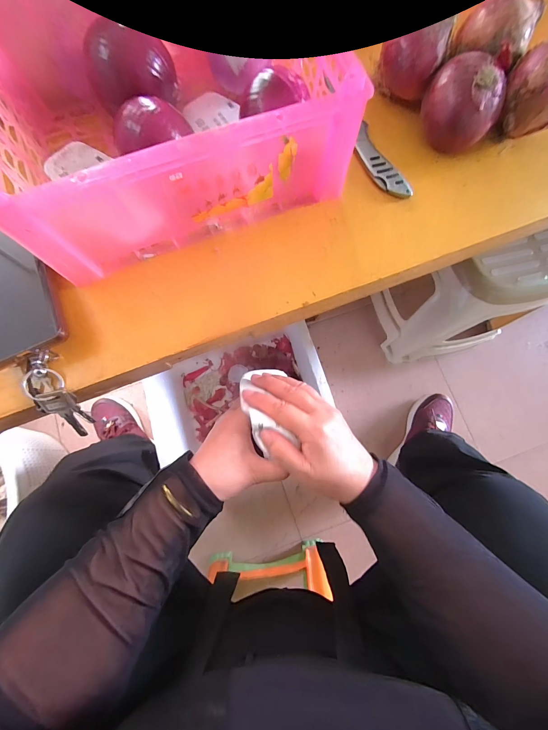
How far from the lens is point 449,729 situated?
161 mm

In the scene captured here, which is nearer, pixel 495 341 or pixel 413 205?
pixel 413 205

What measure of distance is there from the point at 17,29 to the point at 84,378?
0.316 meters

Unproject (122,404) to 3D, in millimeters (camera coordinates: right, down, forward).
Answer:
(-377, 99, 706)

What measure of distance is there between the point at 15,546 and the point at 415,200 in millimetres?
538

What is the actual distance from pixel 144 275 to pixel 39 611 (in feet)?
0.963

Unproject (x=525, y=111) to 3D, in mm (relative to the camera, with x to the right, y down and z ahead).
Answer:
(250, -253, 284)

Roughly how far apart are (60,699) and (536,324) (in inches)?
43.34

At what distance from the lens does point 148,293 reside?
287mm

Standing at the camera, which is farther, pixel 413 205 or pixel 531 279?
pixel 531 279

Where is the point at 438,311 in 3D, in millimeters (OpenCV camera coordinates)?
(321, -105, 557)

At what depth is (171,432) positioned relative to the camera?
57.2cm

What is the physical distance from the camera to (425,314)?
590mm

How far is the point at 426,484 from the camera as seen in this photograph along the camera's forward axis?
1.923 feet

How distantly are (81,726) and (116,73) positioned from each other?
0.523m

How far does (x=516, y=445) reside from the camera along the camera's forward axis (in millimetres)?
780

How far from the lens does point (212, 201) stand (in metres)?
0.265

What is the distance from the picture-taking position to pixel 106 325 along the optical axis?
27.6 centimetres

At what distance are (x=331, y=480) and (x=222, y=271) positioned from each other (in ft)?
0.752

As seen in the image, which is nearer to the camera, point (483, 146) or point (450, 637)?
point (450, 637)

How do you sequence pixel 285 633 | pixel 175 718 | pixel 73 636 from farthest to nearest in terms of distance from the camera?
pixel 285 633 > pixel 73 636 > pixel 175 718

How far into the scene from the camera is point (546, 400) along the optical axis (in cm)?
83.7

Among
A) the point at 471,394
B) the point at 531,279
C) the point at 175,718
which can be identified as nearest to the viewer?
the point at 175,718
